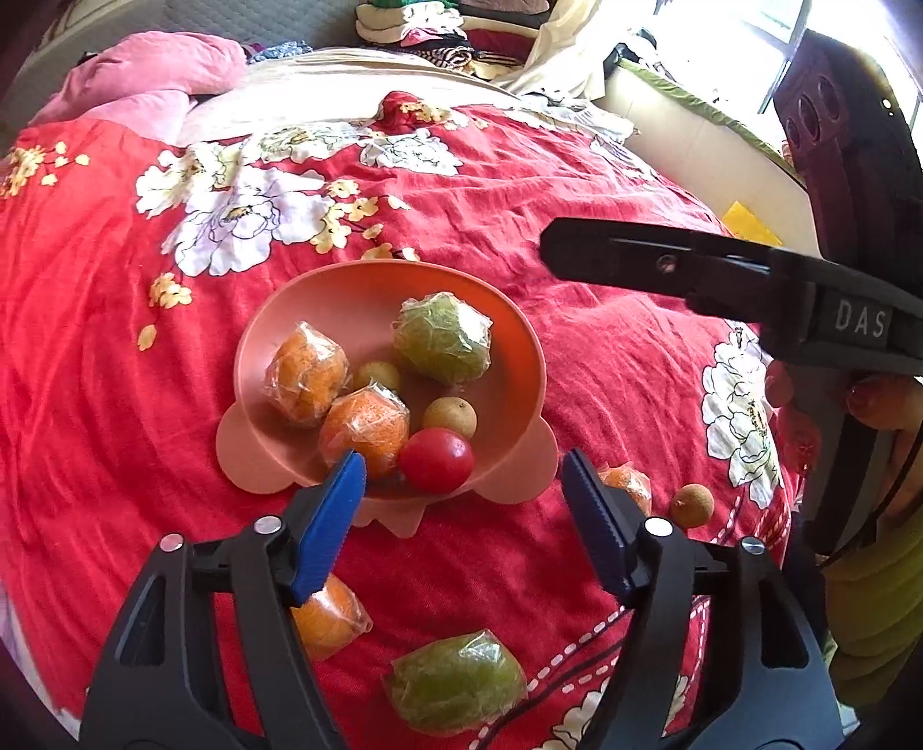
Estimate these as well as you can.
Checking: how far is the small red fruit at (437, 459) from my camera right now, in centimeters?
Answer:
13.8 centimeters
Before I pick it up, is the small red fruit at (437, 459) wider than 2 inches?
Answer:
no
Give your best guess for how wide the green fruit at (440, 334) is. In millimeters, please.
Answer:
50 millimeters
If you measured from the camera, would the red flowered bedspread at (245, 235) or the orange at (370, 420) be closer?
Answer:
the orange
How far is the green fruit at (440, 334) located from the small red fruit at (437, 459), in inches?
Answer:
2.2 inches
